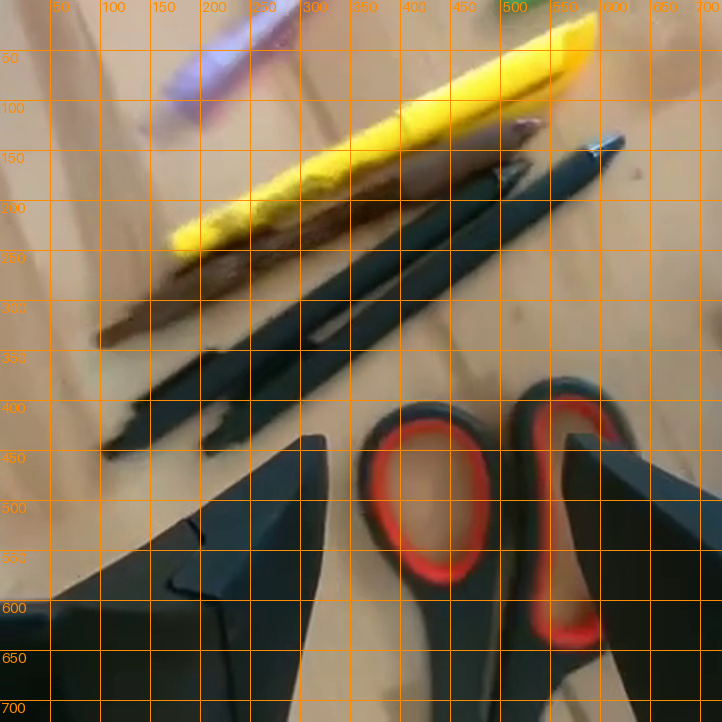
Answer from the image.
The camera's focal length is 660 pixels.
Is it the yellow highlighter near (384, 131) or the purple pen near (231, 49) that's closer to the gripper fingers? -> The yellow highlighter
